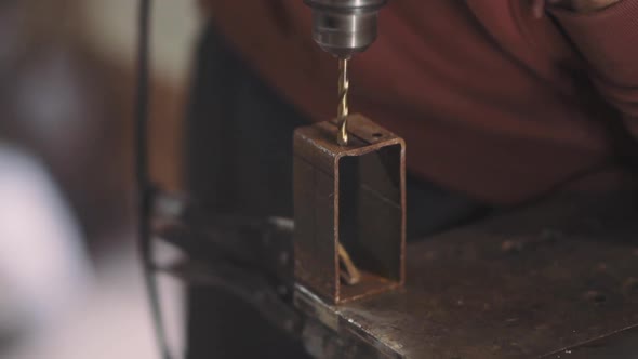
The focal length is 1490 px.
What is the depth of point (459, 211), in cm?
124.2
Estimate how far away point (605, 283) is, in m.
0.992
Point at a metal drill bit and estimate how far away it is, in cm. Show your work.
Pixel: (343, 102)
Endpoints: (343, 145), (344, 58)
Size in pixels = sqrt((344 - 343)**2 + (145 - 58)**2) = 87 px
Physical size ~ 5.5 cm
Depth = focal length * physical size / size in pixels = 1490 * 5.5 / 87 = 94.2 cm
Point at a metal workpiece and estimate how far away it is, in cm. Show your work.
Pixel: (349, 210)
Endpoints: (349, 119), (349, 298)
Size in pixels = 298 - 119 = 179 px
Physical size ~ 11.8 cm
Depth = focal length * physical size / size in pixels = 1490 * 11.8 / 179 = 98.2 cm
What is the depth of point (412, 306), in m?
0.969
